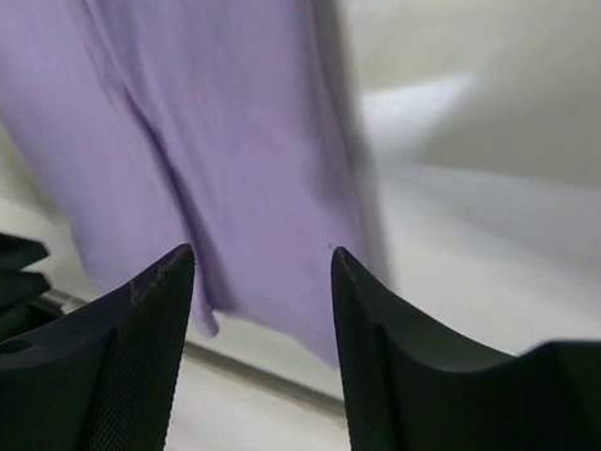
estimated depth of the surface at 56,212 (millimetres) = 349
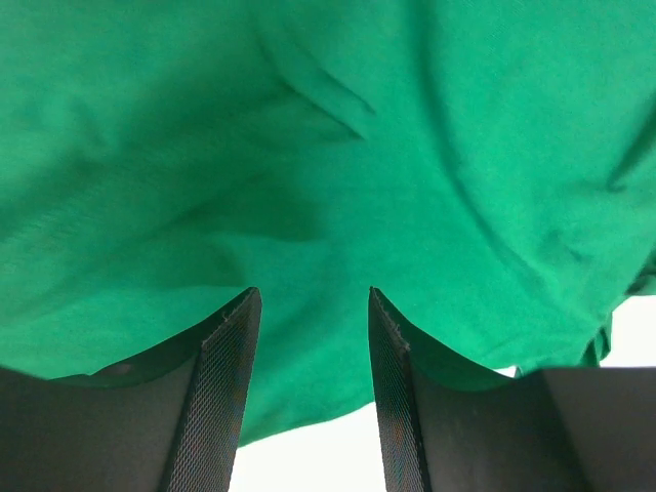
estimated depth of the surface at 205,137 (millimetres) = 114
